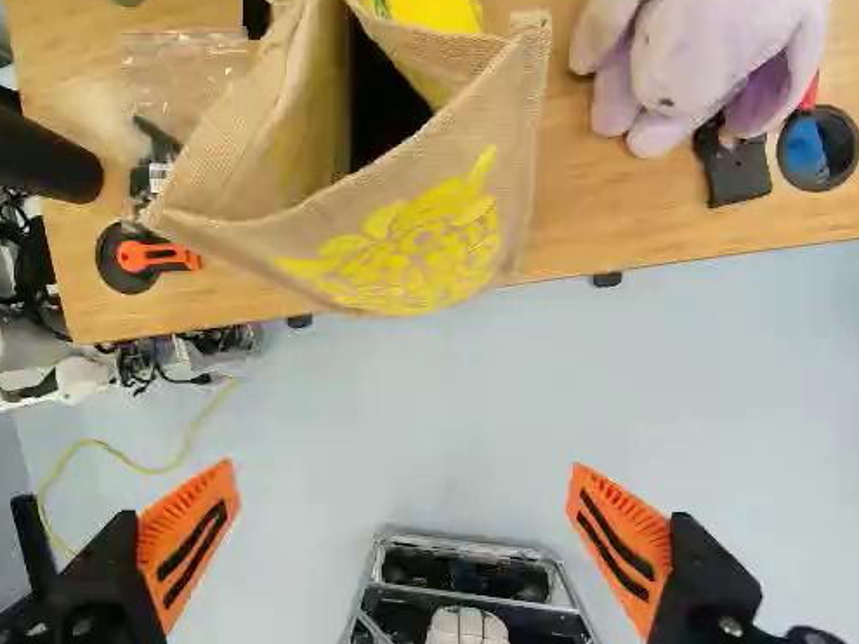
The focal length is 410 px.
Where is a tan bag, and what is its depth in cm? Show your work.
Position in the image: (406, 235)
Edge pixels: (243, 77), (532, 201)
Size in pixels = sqrt((532 - 243)^2 + (201 - 77)^2) = 314 px
True size: about 20.5 cm
Depth = focal length * true size / size in pixels = 410 * 20.5 / 314 = 26.8 cm
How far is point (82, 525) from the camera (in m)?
1.451
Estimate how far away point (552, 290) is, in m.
1.165
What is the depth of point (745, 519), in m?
1.201
